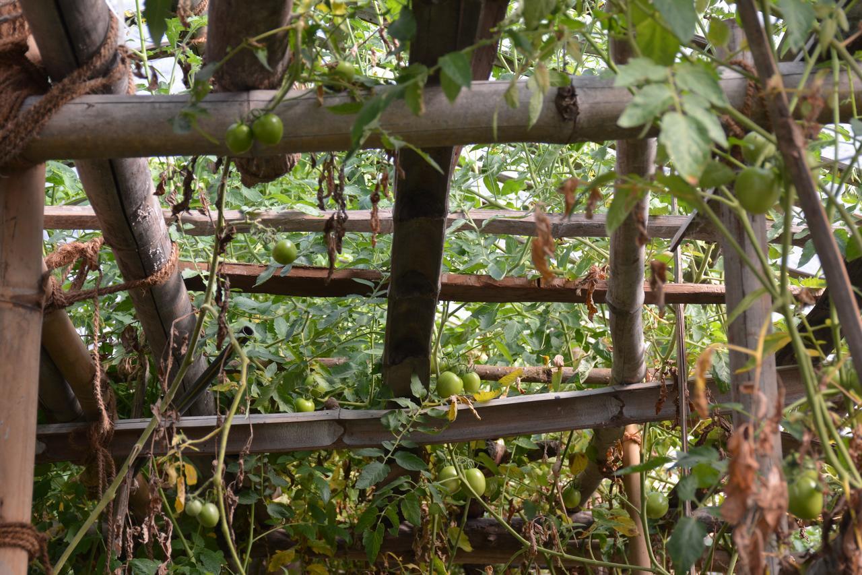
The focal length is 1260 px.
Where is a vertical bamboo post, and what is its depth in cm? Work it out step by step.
Location: (748, 325)
Opposite edges: (731, 19), (770, 571)
Size in pixels = √((770 - 731)² + (571 - 19)²) = 553 px
Physical size ≈ 88.2 cm
Depth = focal length × physical size / size in pixels = 1260 × 88.2 / 553 = 201.0 cm
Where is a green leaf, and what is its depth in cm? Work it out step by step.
Location: (685, 144)
Opposite edges: (671, 111), (699, 178)
Size in pixels = √((699 - 671)² + (178 - 111)²) = 73 px
Physical size ≈ 8.3 cm
Depth = focal length × physical size / size in pixels = 1260 × 8.3 / 73 = 143.3 cm
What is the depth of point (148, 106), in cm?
207.9
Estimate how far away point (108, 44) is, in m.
2.17
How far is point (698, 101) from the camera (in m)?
1.49
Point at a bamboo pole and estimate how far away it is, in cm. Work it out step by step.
Location: (331, 133)
Opposite edges: (29, 145), (856, 97)
Size in pixels = √((856 - 29)² + (145 - 97)²) = 828 px
Physical size ≈ 133.9 cm
Depth = focal length × physical size / size in pixels = 1260 × 133.9 / 828 = 203.8 cm
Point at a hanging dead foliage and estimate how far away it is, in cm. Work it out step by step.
Location: (542, 245)
Opposite edges: (541, 203), (545, 280)
Size in pixels = √((545 - 541)² + (280 - 203)²) = 77 px
Physical size ≈ 10.4 cm
Depth = focal length × physical size / size in pixels = 1260 × 10.4 / 77 = 170.2 cm
